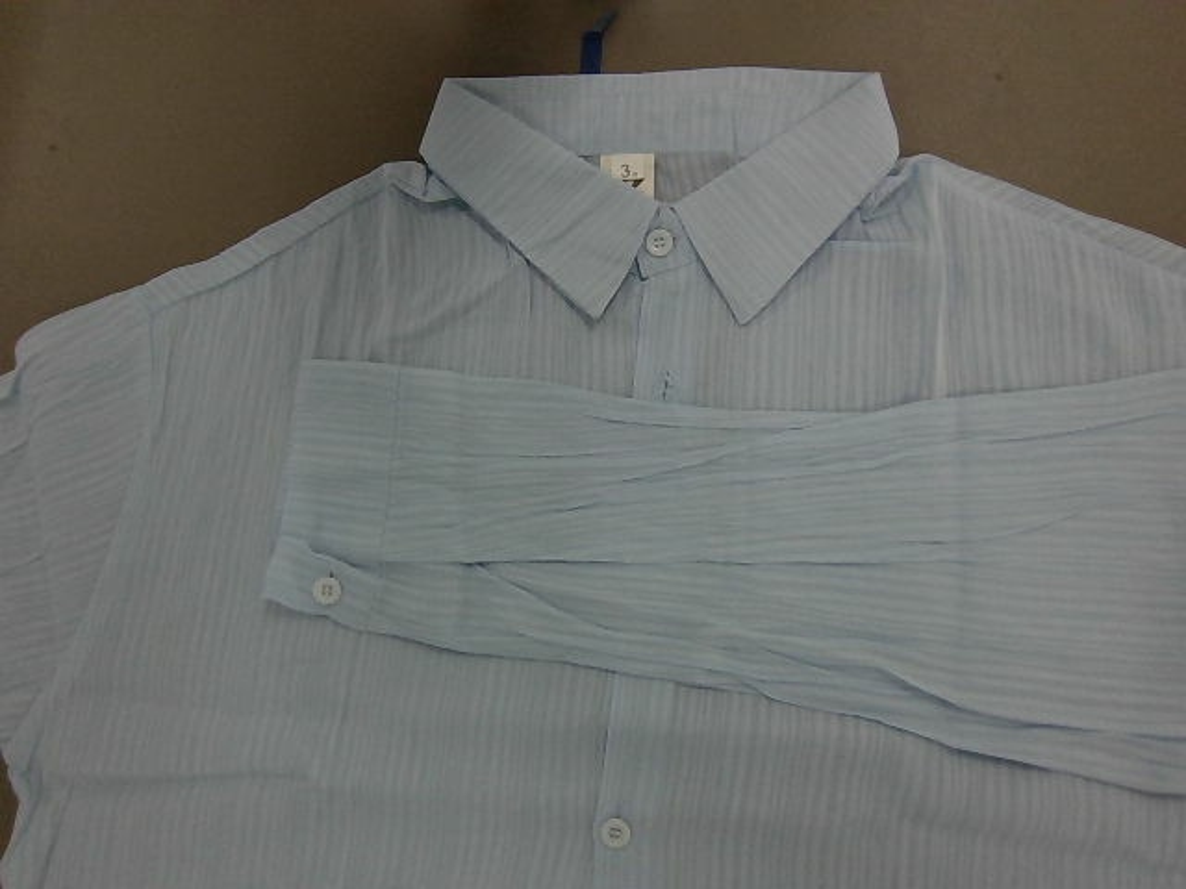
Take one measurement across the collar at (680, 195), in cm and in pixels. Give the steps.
Physical size ≈ 18.2 cm
Edge pixels: (458, 195), (864, 195)
Size in the image = 864 - 458 = 406 px
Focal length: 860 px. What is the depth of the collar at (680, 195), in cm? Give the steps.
Depth = focal length * physical size / size in the image = 860 * 18.2 / 406 = 38.6 cm
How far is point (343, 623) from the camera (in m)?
0.381
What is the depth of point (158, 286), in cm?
41.7
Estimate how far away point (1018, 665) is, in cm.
34.2
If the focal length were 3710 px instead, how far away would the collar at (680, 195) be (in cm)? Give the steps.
Depth = focal length * physical size / size in the image = 3710 * 18.2 / 406 = 166.3 cm
